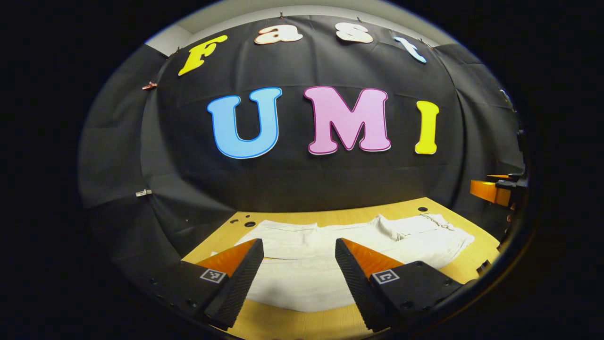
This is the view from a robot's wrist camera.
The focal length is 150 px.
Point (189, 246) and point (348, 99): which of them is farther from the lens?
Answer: Point (189, 246)
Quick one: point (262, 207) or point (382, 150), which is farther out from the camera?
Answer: Point (262, 207)
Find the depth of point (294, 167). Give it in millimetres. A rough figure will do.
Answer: 609 mm
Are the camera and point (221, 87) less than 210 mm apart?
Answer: Nope
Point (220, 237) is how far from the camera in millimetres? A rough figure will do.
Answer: 524 mm
